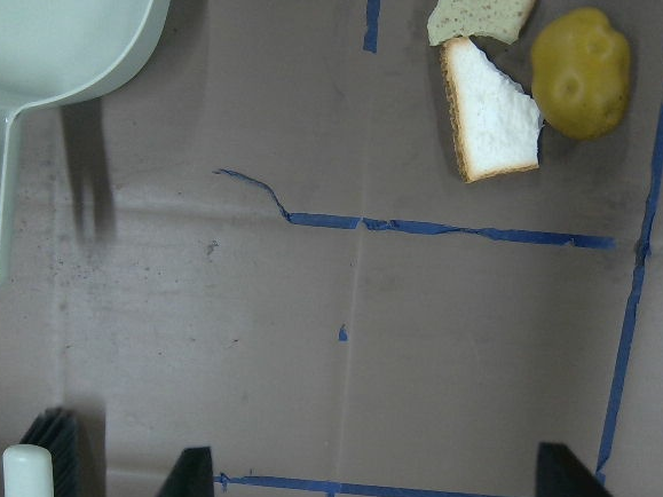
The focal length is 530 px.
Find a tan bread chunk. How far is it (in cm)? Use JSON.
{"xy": [497, 14], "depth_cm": 40.0}
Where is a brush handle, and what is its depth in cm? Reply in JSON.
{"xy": [26, 463], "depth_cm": 42.0}
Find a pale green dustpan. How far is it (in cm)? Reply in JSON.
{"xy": [41, 48], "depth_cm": 42.2}
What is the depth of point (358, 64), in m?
0.419
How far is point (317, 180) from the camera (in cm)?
43.5
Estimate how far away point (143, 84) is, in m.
0.426
